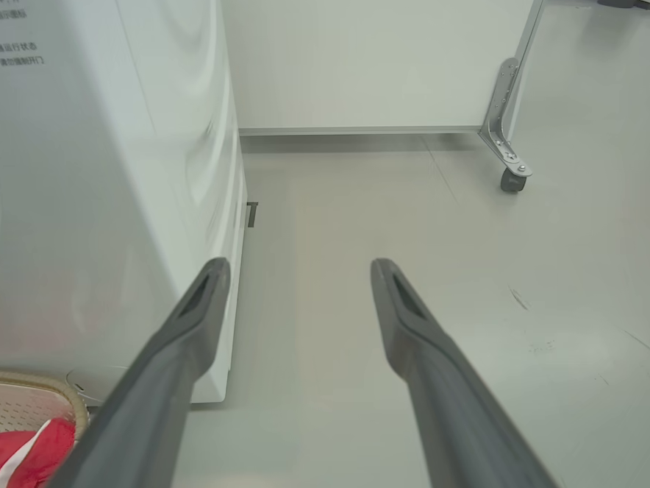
For the white washing machine seen at column 109, row 191 versus the caster wheel seen at column 511, row 179, the deeper object is the caster wheel.
For the surface at column 642, row 57 versus the surface at column 329, row 188, the deeper object is the surface at column 642, row 57.
For the surface at column 563, row 15 versus the surface at column 19, row 181, the deeper object is the surface at column 563, row 15.
For the surface at column 390, row 437 versus the surface at column 488, row 185, the deeper object is the surface at column 488, row 185.
From the lens, the surface at column 73, row 188 is about 19.4 cm away.
Going straight from the caster wheel seen at column 511, row 179 to the surface at column 73, row 188 covers 80.6 cm.
